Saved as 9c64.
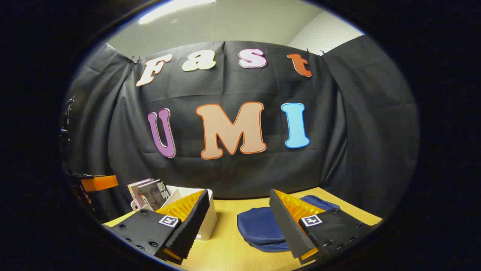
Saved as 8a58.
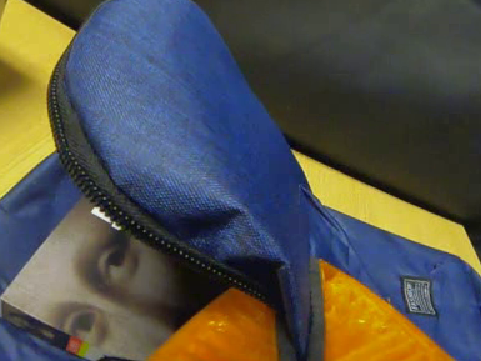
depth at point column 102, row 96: 4 inches
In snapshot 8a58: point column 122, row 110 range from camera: 4 inches
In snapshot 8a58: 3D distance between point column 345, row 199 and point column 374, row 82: 7 inches
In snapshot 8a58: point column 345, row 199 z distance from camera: 20 inches
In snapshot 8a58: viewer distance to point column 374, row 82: 18 inches
